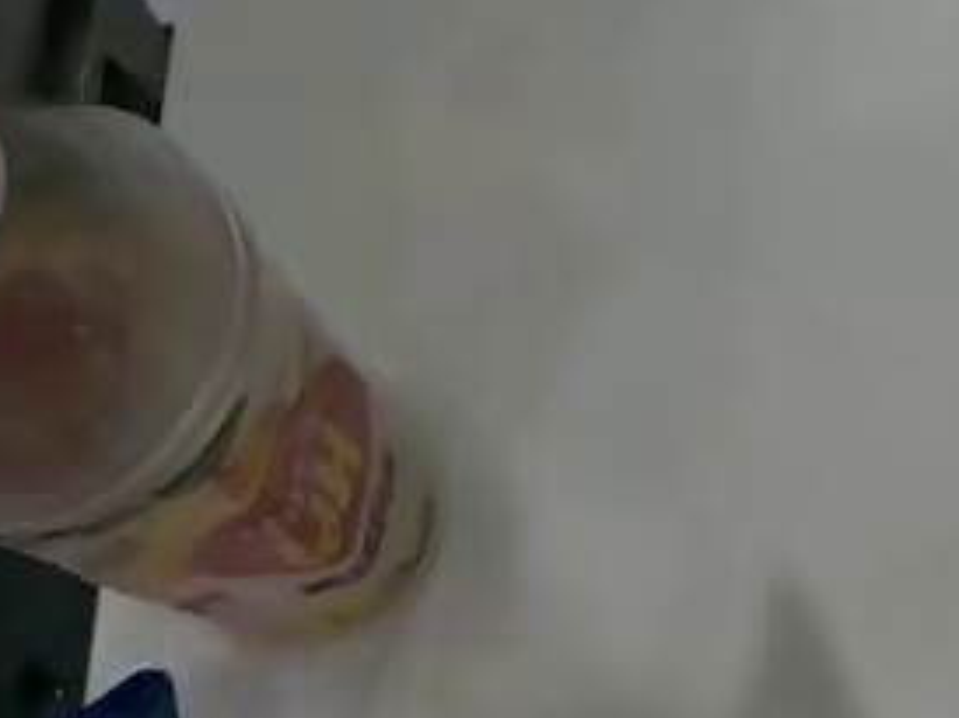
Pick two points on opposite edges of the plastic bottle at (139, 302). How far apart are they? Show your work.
Physical size ≈ 6.5 cm
Endpoints: (47, 560), (191, 158)
Apparent size = √((191 - 47)² + (560 - 158)²) = 427 px
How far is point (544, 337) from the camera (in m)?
0.355
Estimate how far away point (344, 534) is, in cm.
27.7
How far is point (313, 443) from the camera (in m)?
0.248
